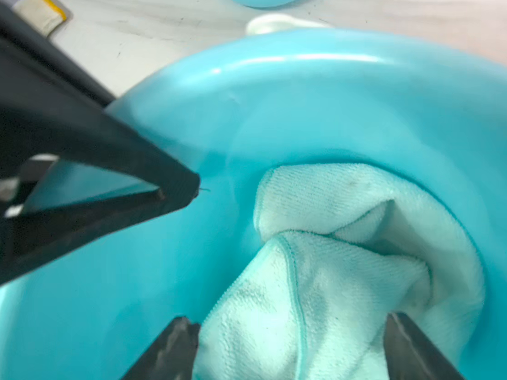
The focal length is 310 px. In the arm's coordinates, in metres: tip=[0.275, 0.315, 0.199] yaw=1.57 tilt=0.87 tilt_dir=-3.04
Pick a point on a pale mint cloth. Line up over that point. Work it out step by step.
Pale mint cloth: at (332, 282)
Where the gripper would land: (306, 316)
Gap right in the image ≈ 0.016 m
Gap up in the image ≈ 0.018 m
Image right, in the arm's axes = (cos(yaw), sin(yaw)) = (cos(1.57), sin(1.57)) = (0.001, 1.000)
Image up, in the arm's axes = (-sin(yaw), cos(yaw)) = (-1.000, 0.001)
Move = gap right × image right + gap up × image up = 0.016 × (0.001, 1.000) + 0.018 × (-1.000, 0.001) = (-0.018, 0.016) m
Target = tip + move = (0.275, 0.315) + (-0.018, 0.016) = (0.257, 0.331) m
Distance to move = √((-0.018)² + 0.016²) = 0.024 m
Lined up to begin with (within 0.02 m)? 0.024 ≥ 0.02, so no
